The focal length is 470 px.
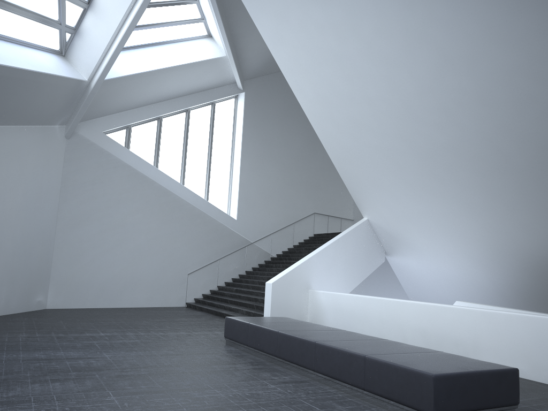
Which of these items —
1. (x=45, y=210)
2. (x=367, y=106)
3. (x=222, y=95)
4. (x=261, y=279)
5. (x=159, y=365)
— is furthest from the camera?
(x=222, y=95)

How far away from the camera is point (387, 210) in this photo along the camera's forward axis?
15802mm

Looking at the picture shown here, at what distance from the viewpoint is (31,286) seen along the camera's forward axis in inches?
558

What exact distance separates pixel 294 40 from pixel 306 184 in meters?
12.5

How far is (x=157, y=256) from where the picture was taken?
17975 mm

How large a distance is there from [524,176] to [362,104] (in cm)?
425

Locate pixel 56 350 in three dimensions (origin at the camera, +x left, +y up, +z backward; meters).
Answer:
(3.83, -2.55, -8.37)

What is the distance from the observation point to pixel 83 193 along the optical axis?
16.1 m

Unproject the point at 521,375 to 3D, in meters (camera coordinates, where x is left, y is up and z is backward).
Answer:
(-4.27, -2.93, -8.19)

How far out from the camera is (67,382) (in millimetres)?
6199

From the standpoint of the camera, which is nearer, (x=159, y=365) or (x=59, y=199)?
(x=159, y=365)

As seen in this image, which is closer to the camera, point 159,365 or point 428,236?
point 159,365

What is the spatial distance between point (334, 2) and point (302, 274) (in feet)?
24.7

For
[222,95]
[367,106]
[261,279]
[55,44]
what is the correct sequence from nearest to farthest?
1. [367,106]
2. [55,44]
3. [261,279]
4. [222,95]

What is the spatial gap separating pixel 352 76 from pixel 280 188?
38.3ft

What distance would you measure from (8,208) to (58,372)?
778 centimetres

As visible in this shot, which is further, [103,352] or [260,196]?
[260,196]

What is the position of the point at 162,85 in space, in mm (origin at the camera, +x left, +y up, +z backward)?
(4112, 4408, -17490)

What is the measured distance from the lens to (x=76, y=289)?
15759 millimetres

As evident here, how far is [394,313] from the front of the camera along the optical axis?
436 inches

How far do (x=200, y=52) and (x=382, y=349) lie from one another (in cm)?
1427

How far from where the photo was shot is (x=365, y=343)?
7296 mm

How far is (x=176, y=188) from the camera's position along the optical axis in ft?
61.5
